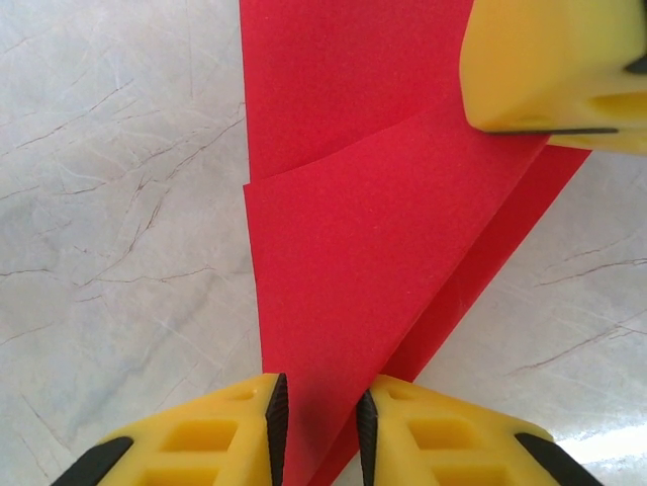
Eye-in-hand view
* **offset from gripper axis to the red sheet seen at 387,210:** 17mm to the right / 36mm up
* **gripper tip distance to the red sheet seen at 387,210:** 48mm
